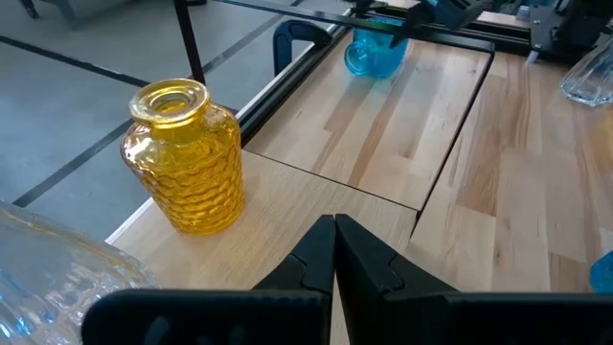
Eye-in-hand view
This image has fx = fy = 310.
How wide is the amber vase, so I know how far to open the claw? 72 millimetres
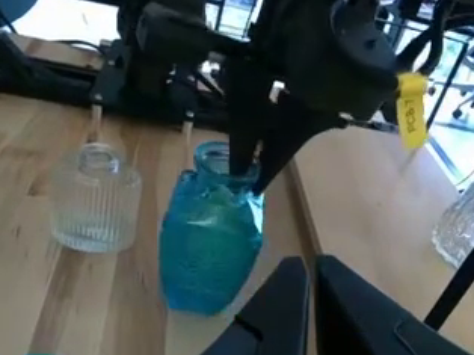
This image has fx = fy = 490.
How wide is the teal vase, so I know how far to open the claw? 67 millimetres
